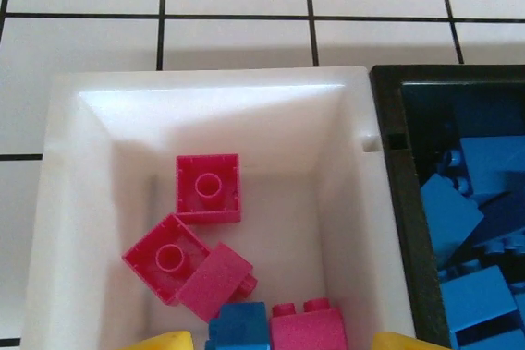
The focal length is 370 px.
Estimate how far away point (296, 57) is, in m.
0.237
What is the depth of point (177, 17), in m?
0.240
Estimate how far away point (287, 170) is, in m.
0.205
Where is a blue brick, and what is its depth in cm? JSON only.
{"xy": [477, 297], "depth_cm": 14.8}
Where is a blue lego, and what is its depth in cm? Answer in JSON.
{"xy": [237, 347], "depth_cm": 12.8}
